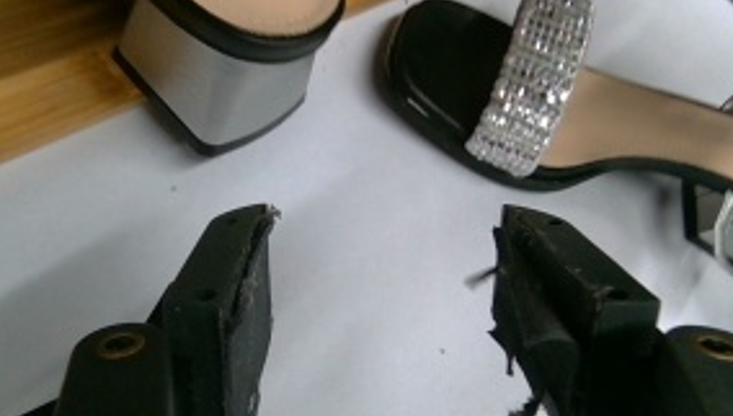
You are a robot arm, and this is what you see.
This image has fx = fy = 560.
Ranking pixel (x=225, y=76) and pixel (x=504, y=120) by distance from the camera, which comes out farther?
Pixel (x=504, y=120).
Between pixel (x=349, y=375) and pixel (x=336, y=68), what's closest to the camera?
Pixel (x=349, y=375).
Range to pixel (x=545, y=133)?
23 cm.
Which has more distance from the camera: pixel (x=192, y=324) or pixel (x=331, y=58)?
Pixel (x=331, y=58).
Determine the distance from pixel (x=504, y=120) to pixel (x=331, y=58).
8 cm.
